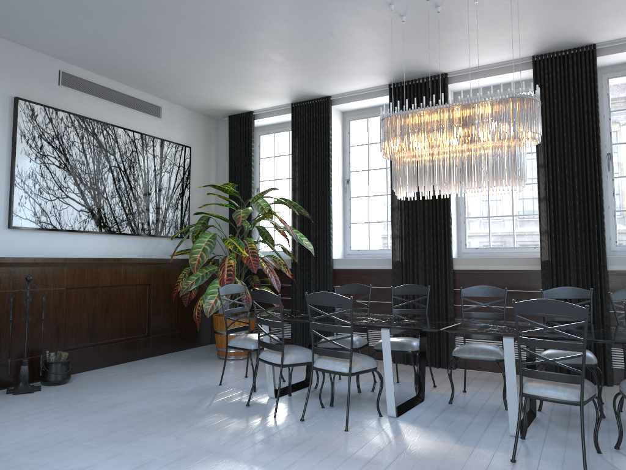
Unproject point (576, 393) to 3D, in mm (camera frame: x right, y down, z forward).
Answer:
(1496, 1025, 3080)

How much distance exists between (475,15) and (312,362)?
325cm

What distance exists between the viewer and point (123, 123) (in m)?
6.50

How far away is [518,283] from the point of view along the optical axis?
18.6 feet

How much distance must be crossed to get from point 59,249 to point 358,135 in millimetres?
3891

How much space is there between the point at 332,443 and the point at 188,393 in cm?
182

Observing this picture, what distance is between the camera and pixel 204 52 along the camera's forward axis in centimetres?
555

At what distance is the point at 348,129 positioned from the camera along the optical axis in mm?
7304

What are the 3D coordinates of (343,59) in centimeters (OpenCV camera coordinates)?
(32, -163, 575)

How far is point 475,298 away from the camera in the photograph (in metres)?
5.89

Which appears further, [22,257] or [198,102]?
[198,102]

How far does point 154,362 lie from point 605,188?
5.32m

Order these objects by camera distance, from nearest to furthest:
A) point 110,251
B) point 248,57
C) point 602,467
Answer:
point 602,467 < point 248,57 < point 110,251

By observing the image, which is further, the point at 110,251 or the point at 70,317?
the point at 110,251

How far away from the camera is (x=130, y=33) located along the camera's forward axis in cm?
510

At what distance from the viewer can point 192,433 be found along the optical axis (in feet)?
12.2

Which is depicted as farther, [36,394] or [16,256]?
[16,256]

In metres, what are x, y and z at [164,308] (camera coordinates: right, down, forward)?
(-1.91, 1.22, 6.94)

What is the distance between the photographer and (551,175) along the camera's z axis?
5.49 meters

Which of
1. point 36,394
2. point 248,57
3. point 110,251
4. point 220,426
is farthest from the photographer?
point 110,251

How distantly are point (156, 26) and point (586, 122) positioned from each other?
13.8 ft

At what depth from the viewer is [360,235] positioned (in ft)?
23.3

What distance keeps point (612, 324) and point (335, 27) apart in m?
3.83
